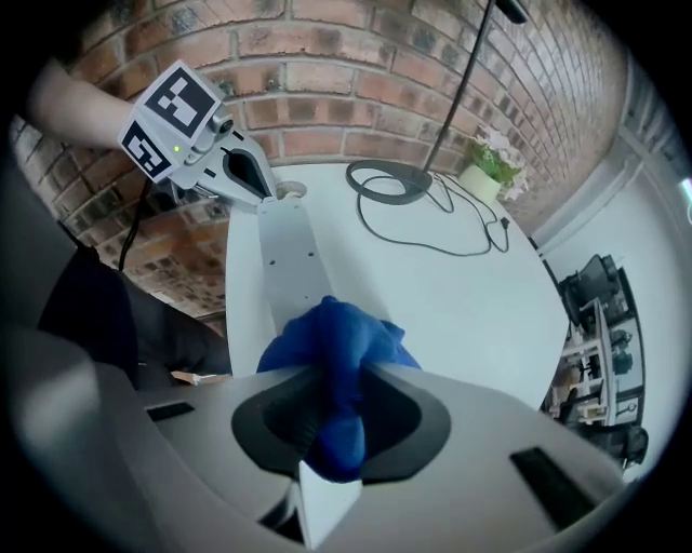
So how far away from us is point (460, 210) in this picture (cm)? A rough figure will do. Use a full sentence.

Relative to the camera, point (460, 210) sits at a depth of 32 centimeters.

Quick one: depth of point (394, 291) (cm)? A rough figure will do. Use a full sentence.

The distance from the camera to point (394, 291) comes out to 19 centimeters.

Tell me the distance from the viewpoint to point (450, 272). Use cm. A rough figure will do. Tell me briefly.

From the lens, point (450, 272) is about 22 centimeters away.

Distance of point (270, 156) from the lens (cm)? A rough figure will do. Tell me briefly.

The camera is separated from point (270, 156) by 25 centimeters.

Is point (288, 293) at a shallower depth than point (305, 189)? Write 1 for yes and 0 for no.

1

Find out if point (233, 328) is farther than 8 centimeters from the camera
Write 1 for yes and 0 for no.

1

Determine the distance from point (288, 293) to point (394, 291). Use cm. A rough figure will do. Use a full sentence.

The real-world distance between point (288, 293) and point (394, 291) is approximately 12 centimeters.

